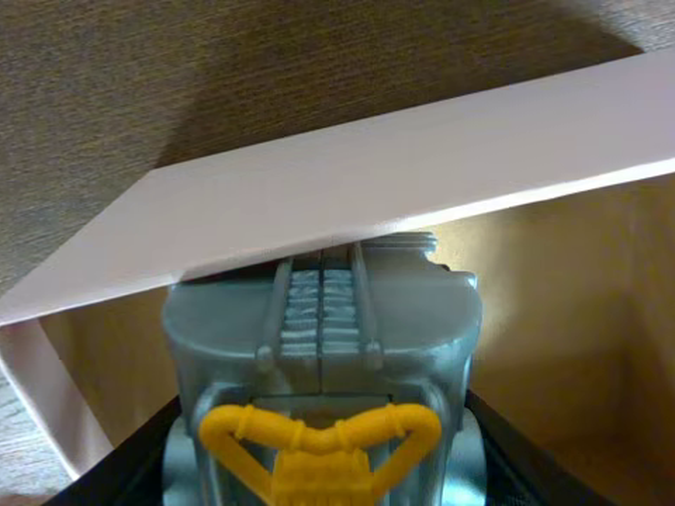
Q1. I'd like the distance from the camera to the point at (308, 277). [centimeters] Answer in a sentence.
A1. Seen from the camera, the point at (308, 277) lies at a depth of 8.2 centimeters.

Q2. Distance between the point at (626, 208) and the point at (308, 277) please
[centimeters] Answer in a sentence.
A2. Between the point at (626, 208) and the point at (308, 277), the distance is 16.3 centimeters.

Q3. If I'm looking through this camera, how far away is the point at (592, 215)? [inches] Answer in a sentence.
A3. The z-distance from the camera to the point at (592, 215) is 7.4 inches.

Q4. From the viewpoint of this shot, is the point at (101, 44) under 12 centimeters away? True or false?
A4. false

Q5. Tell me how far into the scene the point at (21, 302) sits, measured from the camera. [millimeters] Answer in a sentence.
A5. The point at (21, 302) is at a depth of 78 millimeters.

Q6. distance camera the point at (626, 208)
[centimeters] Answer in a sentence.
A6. The point at (626, 208) lies at roughly 18.7 centimeters from the camera.

